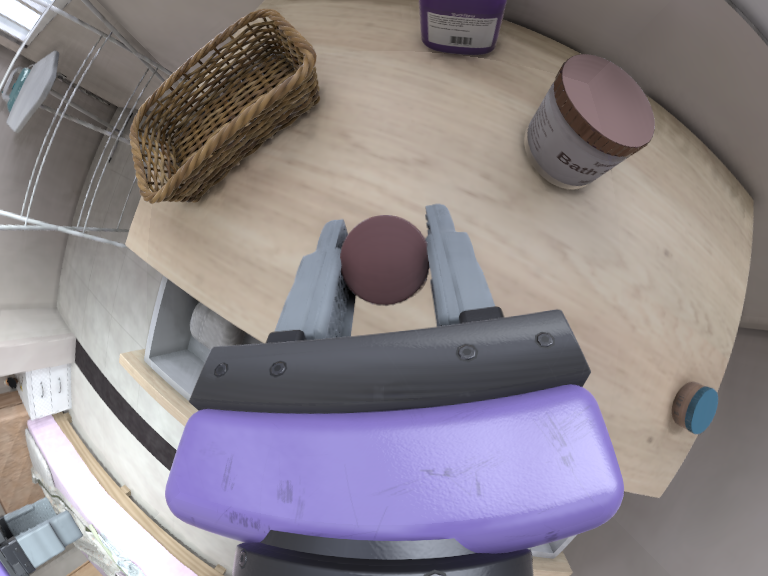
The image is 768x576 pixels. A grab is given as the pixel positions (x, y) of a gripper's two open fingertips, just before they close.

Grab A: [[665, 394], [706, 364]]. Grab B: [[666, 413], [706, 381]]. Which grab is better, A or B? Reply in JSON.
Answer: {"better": "B", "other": "slips"}

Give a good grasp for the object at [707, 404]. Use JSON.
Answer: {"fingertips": [[674, 433], [699, 373]]}

